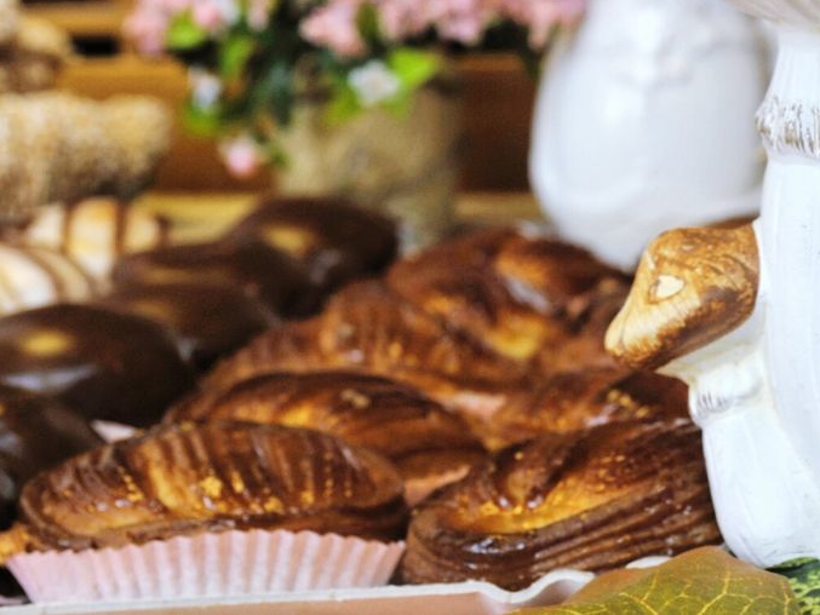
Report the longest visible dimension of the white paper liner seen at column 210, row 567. 93 millimetres
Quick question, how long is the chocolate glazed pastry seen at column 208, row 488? 93 millimetres
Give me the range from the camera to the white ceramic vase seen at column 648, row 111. 991 millimetres
